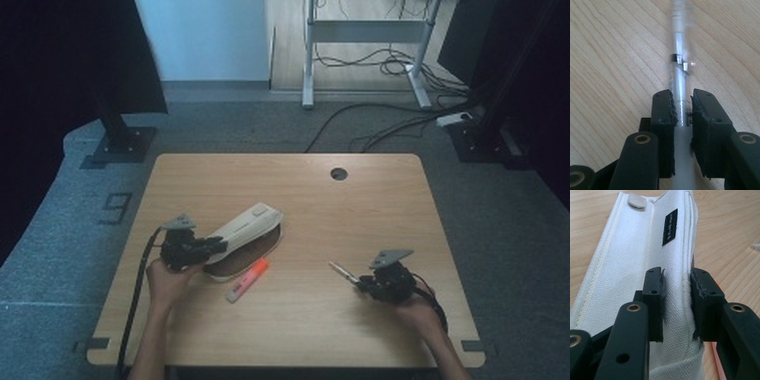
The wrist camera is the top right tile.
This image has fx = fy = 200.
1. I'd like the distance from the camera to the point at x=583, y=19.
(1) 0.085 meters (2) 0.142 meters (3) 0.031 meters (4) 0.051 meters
(2)
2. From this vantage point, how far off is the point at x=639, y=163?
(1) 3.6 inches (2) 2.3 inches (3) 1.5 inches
(2)
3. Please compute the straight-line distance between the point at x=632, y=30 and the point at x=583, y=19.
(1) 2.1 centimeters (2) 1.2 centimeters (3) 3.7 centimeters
(3)
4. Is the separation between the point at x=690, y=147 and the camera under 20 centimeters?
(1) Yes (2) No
(1)
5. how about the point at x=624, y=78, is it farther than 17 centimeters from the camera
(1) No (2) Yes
(1)
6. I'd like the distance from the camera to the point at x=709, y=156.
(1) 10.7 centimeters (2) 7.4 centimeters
(2)
